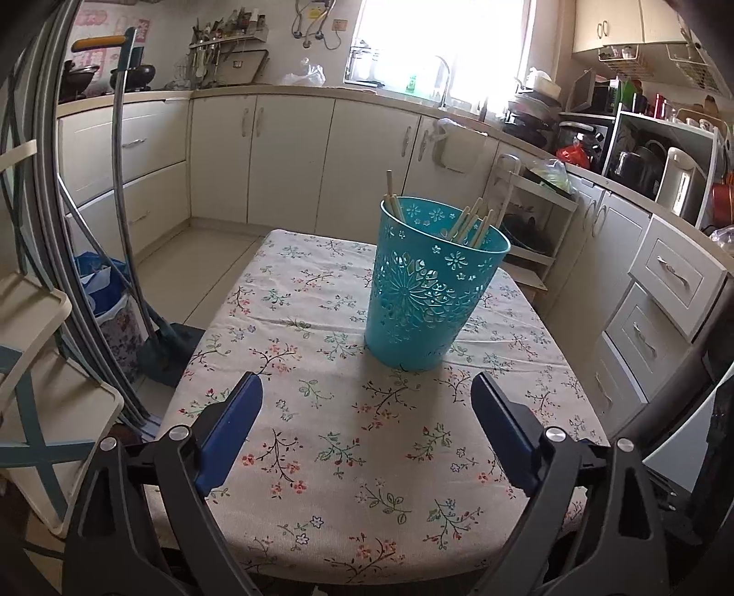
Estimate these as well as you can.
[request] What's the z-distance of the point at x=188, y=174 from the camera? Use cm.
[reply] The point at x=188, y=174 lies at roughly 118.9 cm from the camera.
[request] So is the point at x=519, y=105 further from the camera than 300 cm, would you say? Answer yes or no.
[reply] no
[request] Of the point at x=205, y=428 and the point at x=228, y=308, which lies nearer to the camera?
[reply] Between the point at x=205, y=428 and the point at x=228, y=308, the one more in the foreground is the point at x=205, y=428.
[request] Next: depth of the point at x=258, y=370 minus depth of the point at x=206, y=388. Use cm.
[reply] The difference in camera distance, the point at x=258, y=370 minus the point at x=206, y=388, is 3.7 cm.
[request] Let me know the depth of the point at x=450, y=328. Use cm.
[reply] The distance from the camera to the point at x=450, y=328 is 26.9 cm.
